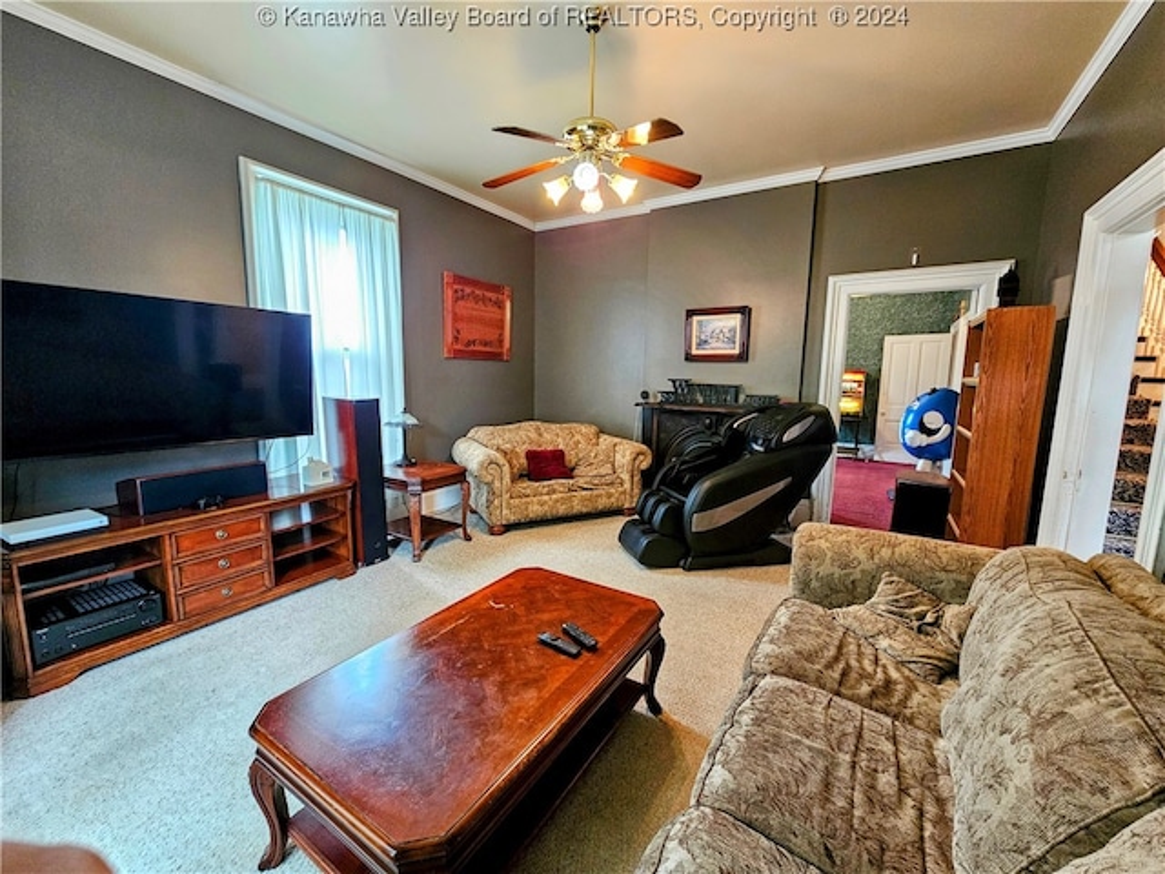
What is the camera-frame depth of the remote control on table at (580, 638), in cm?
154.0
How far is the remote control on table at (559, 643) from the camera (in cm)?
150.2
